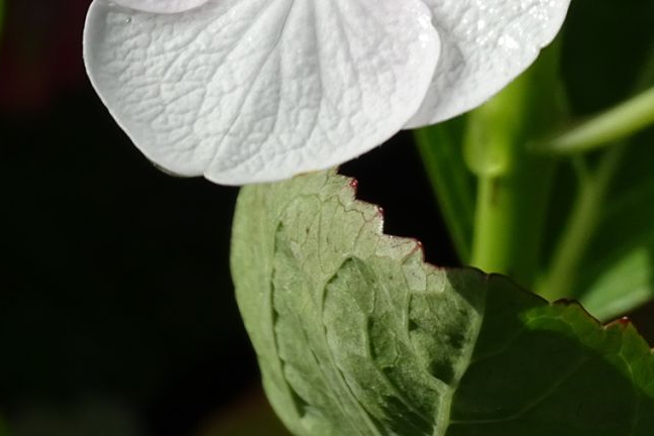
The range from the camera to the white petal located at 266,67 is 16.4 cm.
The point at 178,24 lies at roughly 16.6 cm from the camera.
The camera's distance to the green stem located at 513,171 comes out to 20.9 cm.
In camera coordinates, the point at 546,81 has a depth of 20.3 cm.
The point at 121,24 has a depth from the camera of 16.6 cm.
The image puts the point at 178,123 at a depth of 16.3 cm.
